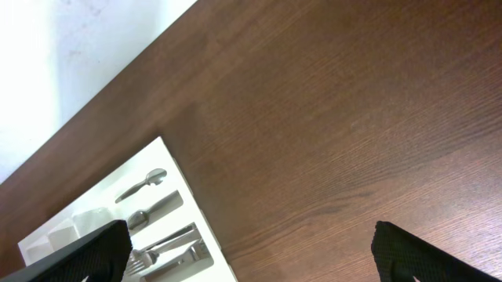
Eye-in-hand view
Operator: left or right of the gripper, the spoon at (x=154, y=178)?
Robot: Left
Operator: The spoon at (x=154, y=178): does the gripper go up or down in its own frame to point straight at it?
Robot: Down
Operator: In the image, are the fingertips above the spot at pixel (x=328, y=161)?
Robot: No
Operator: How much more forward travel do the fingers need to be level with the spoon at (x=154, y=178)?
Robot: Approximately 0.321 m
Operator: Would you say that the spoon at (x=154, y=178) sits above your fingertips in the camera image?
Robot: Yes
